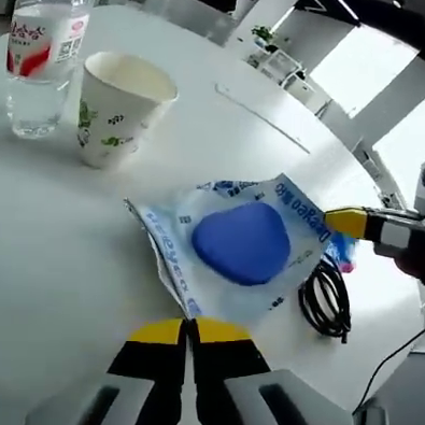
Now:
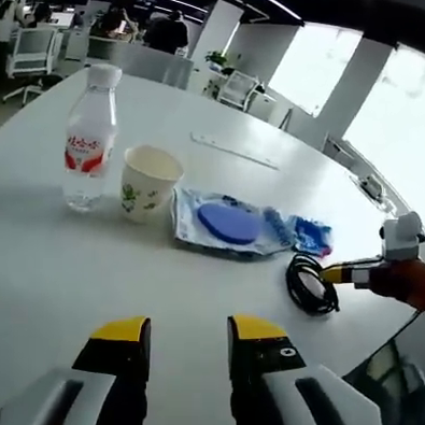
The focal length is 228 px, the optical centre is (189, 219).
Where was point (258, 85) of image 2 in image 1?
[300, 70]
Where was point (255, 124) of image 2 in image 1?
[291, 100]
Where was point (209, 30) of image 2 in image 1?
[261, 6]
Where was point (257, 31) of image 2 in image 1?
[310, 20]
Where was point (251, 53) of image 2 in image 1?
[299, 39]
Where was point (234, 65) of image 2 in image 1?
[279, 45]
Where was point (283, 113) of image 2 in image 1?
[320, 104]
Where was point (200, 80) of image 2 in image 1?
[241, 49]
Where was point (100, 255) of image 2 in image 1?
[19, 205]
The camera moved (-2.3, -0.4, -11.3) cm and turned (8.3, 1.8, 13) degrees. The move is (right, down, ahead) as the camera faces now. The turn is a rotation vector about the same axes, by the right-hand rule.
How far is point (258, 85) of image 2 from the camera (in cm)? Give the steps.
Match in image 1: (300, 70)
Lens distortion: too large to triangulate
Estimated depth ≈ 297.8 cm
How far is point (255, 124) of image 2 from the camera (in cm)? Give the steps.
Match in image 1: (291, 100)
Lens distortion: too large to triangulate
Estimated depth ≈ 99.4 cm
